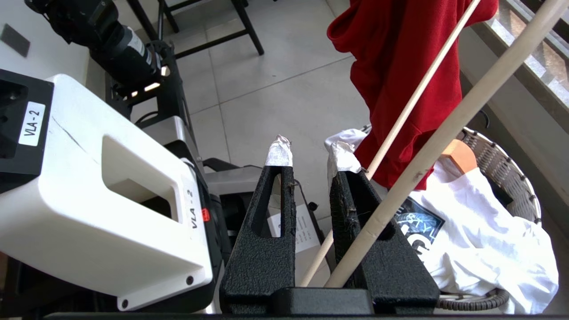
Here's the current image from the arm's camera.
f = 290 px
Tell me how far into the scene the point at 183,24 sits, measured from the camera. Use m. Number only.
1.589
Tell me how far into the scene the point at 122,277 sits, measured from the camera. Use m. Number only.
0.328
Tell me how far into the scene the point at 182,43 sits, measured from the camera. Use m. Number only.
1.526
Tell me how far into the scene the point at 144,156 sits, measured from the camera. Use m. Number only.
0.344
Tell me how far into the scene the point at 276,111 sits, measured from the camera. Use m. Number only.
1.170
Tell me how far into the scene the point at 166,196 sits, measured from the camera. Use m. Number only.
0.415
